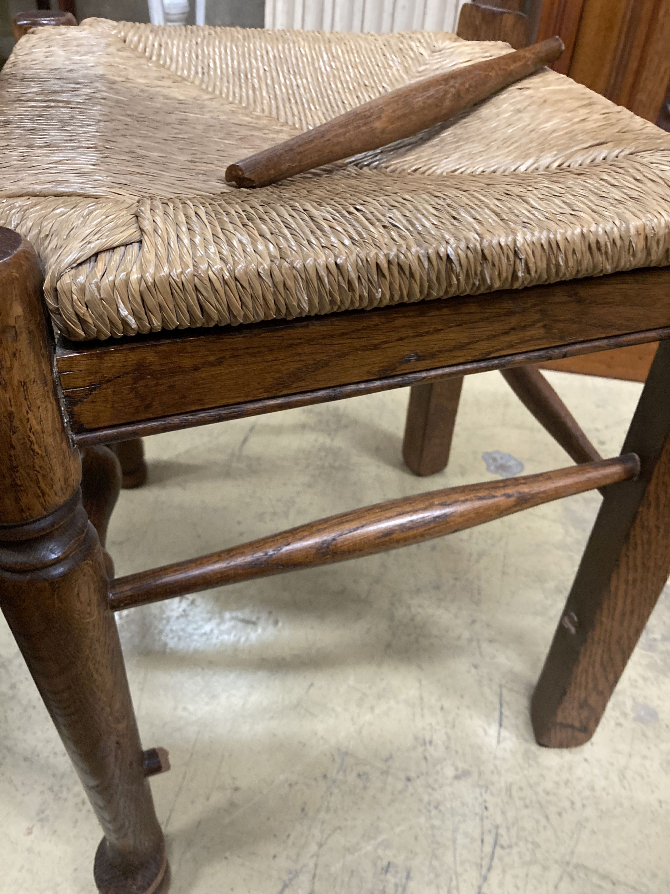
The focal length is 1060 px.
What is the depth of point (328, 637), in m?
0.881
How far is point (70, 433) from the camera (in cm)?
51.3
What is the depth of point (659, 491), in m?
0.674
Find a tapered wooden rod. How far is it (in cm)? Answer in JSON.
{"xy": [367, 532], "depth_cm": 61.9}
